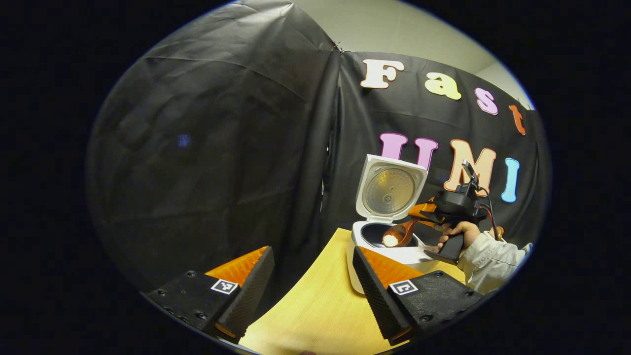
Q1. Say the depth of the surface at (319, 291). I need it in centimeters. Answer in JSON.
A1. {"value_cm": 33.2}

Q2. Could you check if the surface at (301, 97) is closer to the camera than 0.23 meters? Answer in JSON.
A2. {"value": false}

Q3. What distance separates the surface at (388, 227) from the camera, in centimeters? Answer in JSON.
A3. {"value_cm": 52.2}

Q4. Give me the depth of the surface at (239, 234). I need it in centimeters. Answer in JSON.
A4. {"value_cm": 35.8}

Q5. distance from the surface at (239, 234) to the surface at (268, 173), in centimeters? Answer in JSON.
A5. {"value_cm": 21.0}

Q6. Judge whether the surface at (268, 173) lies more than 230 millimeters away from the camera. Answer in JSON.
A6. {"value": true}

